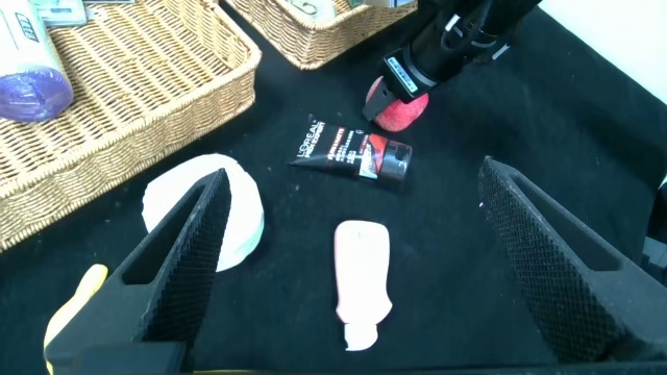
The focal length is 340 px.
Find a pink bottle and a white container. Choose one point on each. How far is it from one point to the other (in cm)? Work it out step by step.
Pink bottle: at (361, 273), depth: about 30.7 cm
White container: at (244, 214), depth: about 29.8 cm
Difference in the image plane: about 11.8 cm
Depth difference = 30.7 - 29.8 = 0.9 cm
Straight-line distance = sqrt(difference in the image plane^2 + depth difference^2) = sqrt(11.8^2 + 0.9^2) = 11.8 cm
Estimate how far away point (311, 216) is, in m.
0.352
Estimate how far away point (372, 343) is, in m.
0.289
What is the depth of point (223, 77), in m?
0.323
